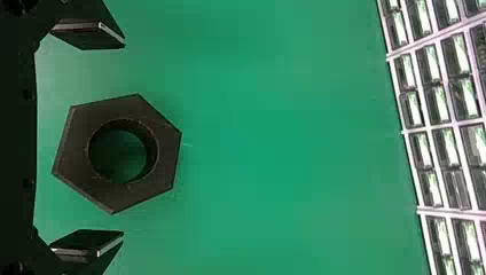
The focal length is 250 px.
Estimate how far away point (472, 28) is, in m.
0.412
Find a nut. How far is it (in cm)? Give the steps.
Pixel: (165, 155)
Edge pixels: (102, 208), (137, 94)
Apparent size = sqrt((137 - 102)^2 + (208 - 94)^2) = 119 px
Physical size: about 9.3 cm
Distance from the camera = focal length * physical size / apparent size = 250 * 9.3 / 119 = 19.5 cm
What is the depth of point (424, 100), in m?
0.480
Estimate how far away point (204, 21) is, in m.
0.301
